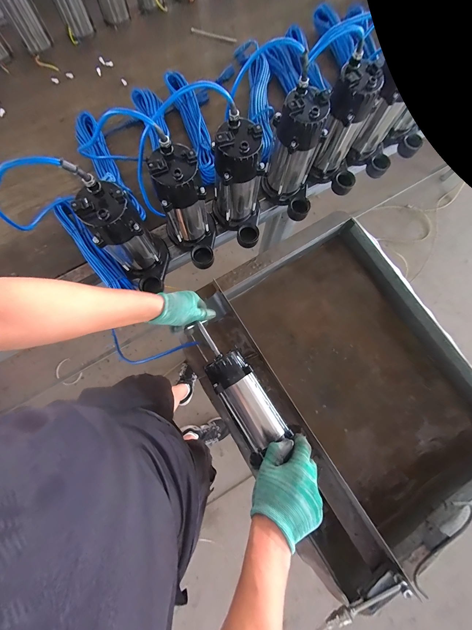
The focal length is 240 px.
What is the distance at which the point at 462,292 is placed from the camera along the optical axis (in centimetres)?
152.3

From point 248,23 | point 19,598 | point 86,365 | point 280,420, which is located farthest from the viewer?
point 86,365

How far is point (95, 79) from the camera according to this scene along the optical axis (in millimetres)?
781

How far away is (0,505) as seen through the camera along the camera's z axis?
0.504 feet

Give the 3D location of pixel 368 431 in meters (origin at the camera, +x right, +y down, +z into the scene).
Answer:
(0.350, 0.307, 0.646)

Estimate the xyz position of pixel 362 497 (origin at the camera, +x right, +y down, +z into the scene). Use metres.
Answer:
(0.326, 0.468, 0.628)

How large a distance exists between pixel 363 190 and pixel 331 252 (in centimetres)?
120.4

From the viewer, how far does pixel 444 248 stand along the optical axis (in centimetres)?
168.2

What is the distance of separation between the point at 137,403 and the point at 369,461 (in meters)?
0.608

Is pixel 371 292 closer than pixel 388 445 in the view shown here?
No

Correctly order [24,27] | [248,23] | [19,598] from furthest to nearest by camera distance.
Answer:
[248,23] → [24,27] → [19,598]

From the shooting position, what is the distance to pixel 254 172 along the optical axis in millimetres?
488

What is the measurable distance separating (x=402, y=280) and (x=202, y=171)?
0.617 meters

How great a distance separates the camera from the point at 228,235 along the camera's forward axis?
0.681m

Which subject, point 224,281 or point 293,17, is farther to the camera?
point 293,17

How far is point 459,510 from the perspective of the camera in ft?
1.772

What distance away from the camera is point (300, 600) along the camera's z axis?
1.148m

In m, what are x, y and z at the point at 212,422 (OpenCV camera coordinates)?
(-0.123, 0.558, 1.274)

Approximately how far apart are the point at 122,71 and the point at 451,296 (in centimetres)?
200.1

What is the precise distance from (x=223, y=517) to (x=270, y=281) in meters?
1.248

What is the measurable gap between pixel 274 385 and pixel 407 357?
1.312 ft

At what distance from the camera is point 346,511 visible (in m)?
0.532
